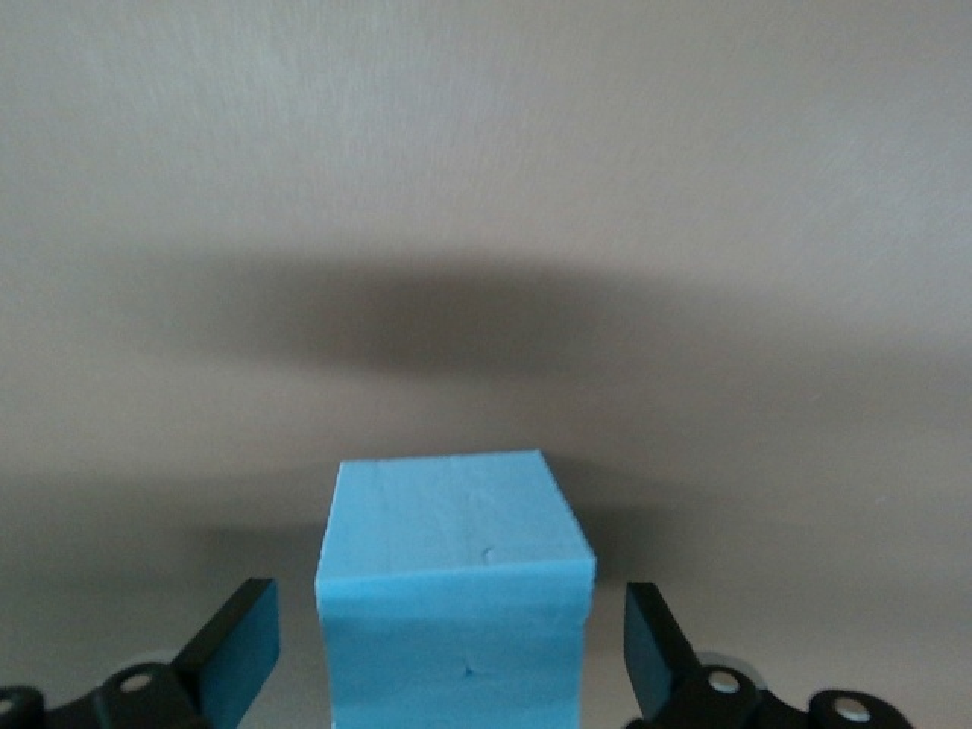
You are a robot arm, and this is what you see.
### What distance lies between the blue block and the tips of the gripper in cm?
4.4 centimetres

